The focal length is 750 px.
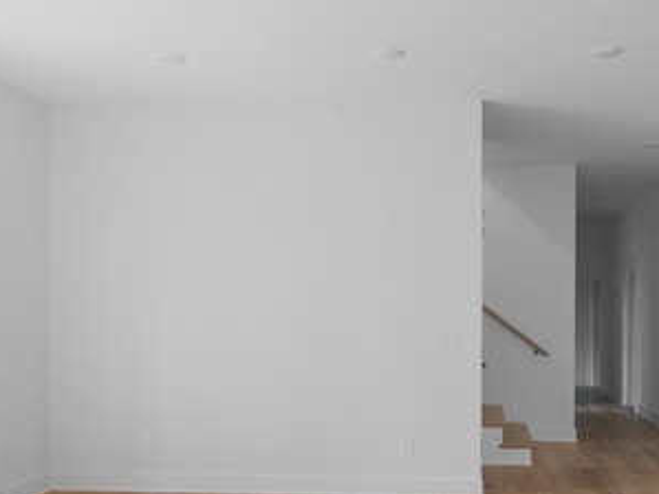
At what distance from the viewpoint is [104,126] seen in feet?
19.5

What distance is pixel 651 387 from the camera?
8723 millimetres

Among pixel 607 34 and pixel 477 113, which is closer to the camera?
pixel 607 34

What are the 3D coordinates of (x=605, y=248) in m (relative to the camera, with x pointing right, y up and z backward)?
(4.69, -0.01, -12.33)

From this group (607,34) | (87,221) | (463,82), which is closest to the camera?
(607,34)

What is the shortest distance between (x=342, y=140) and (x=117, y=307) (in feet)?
6.79

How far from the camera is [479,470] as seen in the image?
5159 mm

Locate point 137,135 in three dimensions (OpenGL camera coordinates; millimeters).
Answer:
(-1384, 805, -5912)

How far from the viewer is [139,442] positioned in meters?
5.68

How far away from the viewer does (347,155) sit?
5.60 meters

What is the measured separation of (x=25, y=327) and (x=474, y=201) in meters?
3.29

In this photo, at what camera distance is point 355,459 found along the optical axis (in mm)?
5380

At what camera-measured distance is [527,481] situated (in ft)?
18.5

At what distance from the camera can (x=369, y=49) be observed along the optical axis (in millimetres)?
4449

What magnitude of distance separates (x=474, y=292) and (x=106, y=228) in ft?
9.08

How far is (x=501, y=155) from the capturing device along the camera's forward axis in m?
7.27

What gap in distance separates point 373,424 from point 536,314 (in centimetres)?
300

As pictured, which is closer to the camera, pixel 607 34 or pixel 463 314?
pixel 607 34

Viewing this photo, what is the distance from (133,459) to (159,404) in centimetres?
45

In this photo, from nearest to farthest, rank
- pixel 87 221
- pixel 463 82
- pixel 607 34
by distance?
pixel 607 34
pixel 463 82
pixel 87 221

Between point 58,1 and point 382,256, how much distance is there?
257 centimetres

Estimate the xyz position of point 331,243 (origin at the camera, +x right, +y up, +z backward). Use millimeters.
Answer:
(35, 16, -5569)
